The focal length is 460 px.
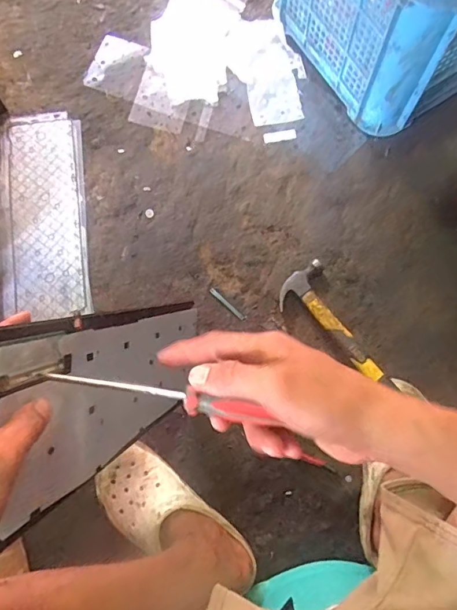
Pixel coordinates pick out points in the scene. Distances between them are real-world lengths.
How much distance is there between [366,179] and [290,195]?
0.434 feet

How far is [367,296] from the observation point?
752 mm

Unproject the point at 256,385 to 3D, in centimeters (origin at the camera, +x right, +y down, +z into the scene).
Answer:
(1.7, 4.7, 27.4)

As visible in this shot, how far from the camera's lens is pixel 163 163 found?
2.633 ft

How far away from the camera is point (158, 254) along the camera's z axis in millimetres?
770

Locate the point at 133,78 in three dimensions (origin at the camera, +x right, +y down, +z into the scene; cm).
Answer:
(-16.7, -39.7, 81.4)

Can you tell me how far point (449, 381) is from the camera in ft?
2.413

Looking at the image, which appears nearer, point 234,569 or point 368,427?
point 368,427

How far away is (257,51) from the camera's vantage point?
0.828 m

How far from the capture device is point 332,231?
776mm

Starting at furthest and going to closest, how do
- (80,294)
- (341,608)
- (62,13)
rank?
(62,13) → (80,294) → (341,608)

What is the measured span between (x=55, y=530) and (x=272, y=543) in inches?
12.55

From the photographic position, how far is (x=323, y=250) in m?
0.768

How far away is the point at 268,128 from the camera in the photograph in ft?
2.658

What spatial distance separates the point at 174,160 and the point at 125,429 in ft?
1.609

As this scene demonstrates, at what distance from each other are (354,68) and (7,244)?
618 mm

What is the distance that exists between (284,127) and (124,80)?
29.2 cm

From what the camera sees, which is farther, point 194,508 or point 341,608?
point 194,508

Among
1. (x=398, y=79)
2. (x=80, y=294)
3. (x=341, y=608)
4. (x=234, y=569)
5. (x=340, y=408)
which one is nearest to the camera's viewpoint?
(x=340, y=408)

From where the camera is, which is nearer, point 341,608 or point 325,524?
point 341,608

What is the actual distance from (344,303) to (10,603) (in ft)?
1.881

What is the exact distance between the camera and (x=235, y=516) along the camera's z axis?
685 millimetres

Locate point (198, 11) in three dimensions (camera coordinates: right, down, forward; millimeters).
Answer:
(-54, -529, 838)
